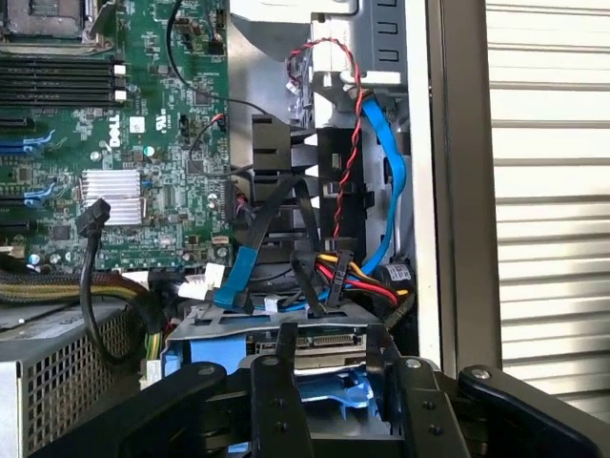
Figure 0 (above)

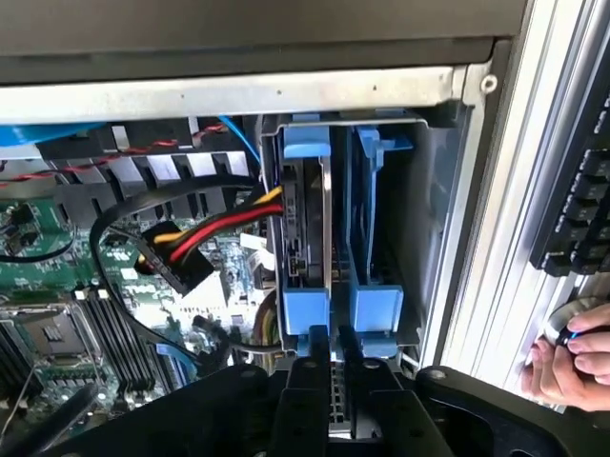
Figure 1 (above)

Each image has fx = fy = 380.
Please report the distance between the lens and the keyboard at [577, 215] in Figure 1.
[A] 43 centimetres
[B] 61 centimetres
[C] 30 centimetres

C

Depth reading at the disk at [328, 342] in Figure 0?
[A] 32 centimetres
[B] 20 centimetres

B

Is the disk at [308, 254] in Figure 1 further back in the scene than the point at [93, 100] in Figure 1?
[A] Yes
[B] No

A

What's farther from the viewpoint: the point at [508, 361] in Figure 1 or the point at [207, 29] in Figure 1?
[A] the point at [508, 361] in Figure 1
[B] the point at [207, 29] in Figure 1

A

